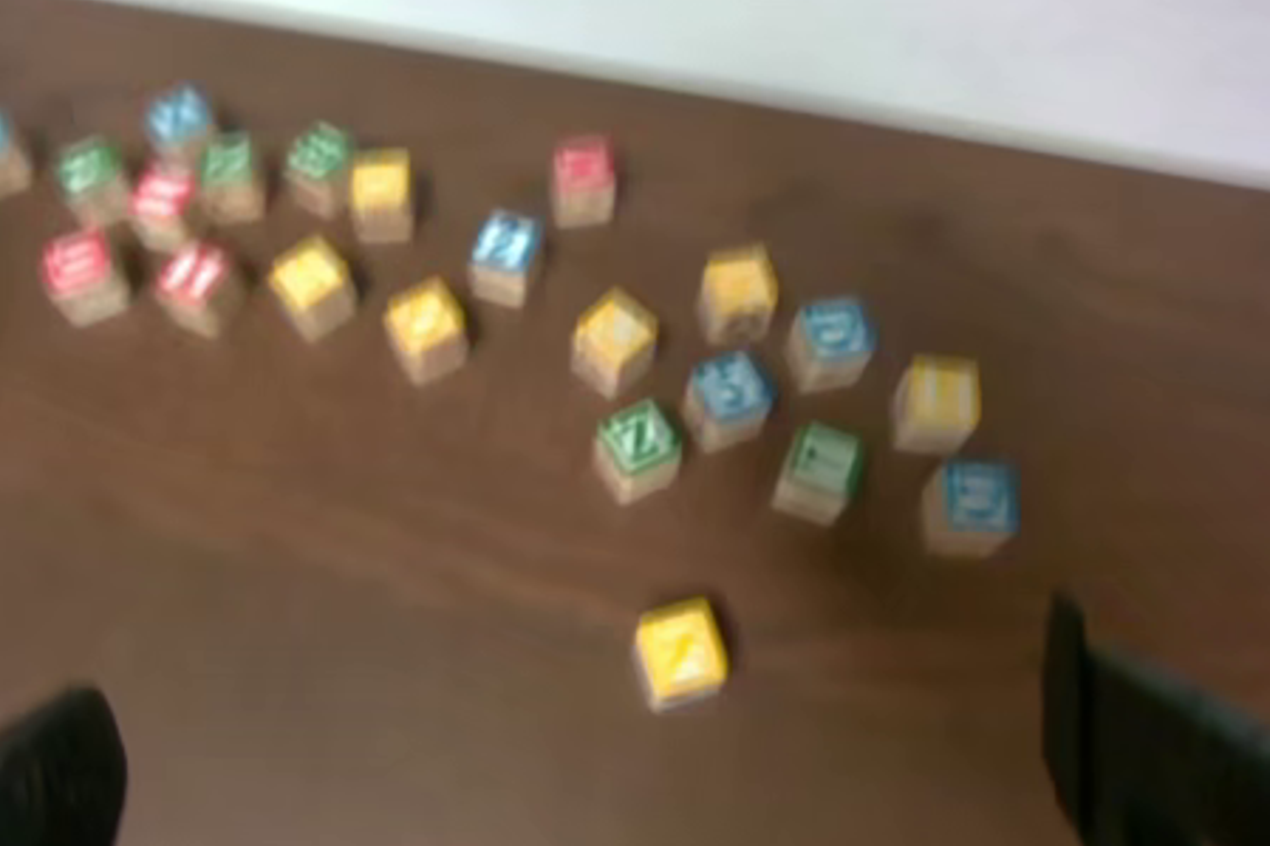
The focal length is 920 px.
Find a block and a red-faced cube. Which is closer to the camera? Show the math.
Block: at (677, 646), depth ~ 38.0 cm
Red-faced cube: at (193, 290), depth ~ 47.0 cm
Depths: 38.0 < 47.0
Closer: block
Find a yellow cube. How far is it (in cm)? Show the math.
Location: (733, 306)
Edge pixels: (702, 294), (776, 294)
Size in pixels = 776 - 702 = 74 px
True size ~ 3.7 cm
Depth = focal length * true size / size in pixels = 920 * 3.7 / 74 = 46.0 cm
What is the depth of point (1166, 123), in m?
0.516
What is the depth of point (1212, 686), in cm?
39.9
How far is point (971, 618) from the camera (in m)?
0.415
